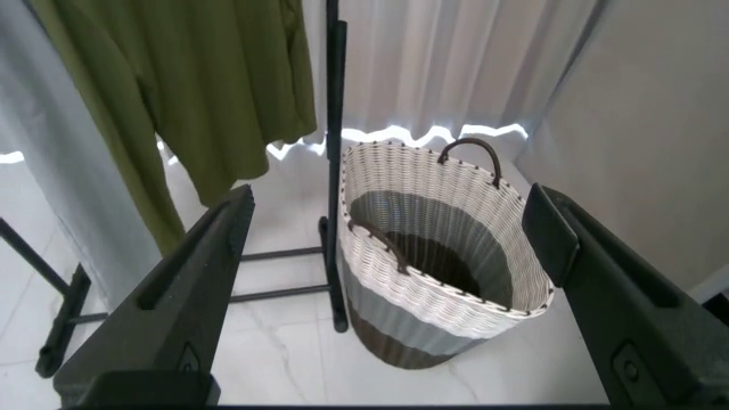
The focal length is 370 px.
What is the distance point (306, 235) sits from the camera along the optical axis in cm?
125.7

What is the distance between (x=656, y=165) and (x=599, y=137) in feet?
0.740

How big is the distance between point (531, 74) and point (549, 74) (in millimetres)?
80

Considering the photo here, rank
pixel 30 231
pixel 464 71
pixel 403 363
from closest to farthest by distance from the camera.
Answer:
pixel 403 363, pixel 30 231, pixel 464 71

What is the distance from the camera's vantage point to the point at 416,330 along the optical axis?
783 mm

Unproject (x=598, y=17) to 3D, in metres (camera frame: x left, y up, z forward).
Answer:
(-0.909, 0.712, 1.392)

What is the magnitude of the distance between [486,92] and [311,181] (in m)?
0.864

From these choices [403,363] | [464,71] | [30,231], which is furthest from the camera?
[464,71]

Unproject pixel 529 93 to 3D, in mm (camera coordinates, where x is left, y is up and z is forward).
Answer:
(-765, 500, 1669)

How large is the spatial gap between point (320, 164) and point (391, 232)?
22.75 inches

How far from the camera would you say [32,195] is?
1278 millimetres

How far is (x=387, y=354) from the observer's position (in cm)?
93.8

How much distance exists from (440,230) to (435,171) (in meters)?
0.198

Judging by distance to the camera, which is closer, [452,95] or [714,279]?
[714,279]

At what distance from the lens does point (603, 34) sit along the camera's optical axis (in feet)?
4.045

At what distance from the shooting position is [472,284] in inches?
38.69

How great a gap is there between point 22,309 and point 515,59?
1.876 metres

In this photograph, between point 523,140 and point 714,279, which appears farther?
point 523,140

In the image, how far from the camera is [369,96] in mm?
1513

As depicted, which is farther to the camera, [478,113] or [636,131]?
[478,113]

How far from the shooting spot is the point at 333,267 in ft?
3.718

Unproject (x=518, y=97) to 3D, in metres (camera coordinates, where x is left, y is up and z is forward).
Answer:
(-0.719, 0.484, 1.672)

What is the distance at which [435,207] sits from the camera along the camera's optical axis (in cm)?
97.3
